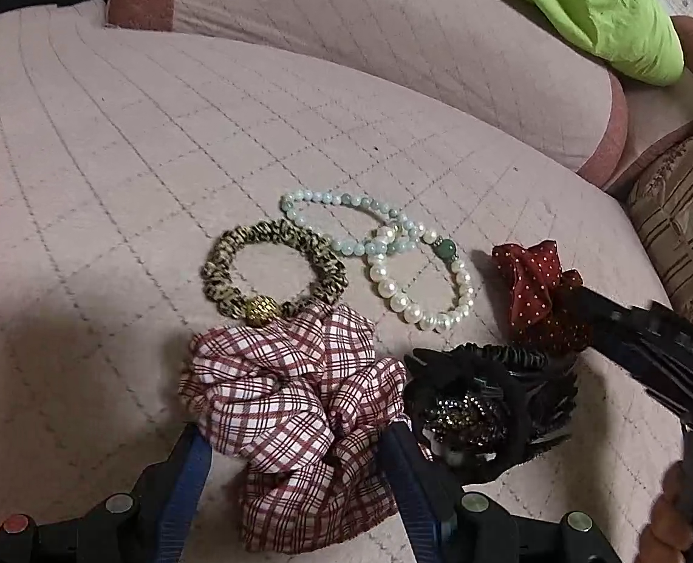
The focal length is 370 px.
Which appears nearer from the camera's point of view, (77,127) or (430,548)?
(430,548)

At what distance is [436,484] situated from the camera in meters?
0.07

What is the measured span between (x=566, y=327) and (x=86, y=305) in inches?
9.81

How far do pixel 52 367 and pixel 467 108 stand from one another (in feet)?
1.67

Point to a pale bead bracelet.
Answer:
[337, 218]

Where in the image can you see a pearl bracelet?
(423, 291)

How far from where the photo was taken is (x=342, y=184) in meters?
0.22

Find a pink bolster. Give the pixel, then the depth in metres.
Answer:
[362,18], 0.351 metres

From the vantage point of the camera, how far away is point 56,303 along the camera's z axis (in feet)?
0.38

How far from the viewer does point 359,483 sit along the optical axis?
10.2 centimetres

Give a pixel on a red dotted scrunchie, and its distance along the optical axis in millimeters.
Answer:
(537, 291), 207 millimeters

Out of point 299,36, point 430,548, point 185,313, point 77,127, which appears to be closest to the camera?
point 430,548

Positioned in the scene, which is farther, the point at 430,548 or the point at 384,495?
the point at 384,495

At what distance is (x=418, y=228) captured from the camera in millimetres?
213

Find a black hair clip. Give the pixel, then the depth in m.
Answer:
[483, 406], 0.131 m

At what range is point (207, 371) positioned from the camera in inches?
4.04

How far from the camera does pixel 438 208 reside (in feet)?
0.82

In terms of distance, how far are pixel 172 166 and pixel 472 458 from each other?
20.3cm

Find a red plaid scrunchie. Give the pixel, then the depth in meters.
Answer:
(294, 406), 0.101 meters

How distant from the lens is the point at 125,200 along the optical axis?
0.16m

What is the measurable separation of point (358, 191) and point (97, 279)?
15.3 centimetres

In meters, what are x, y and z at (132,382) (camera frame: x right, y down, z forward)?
(-0.076, 0.035, 0.113)

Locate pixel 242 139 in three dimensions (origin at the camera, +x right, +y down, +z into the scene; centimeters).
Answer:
(-6.1, -9.0, 21.4)
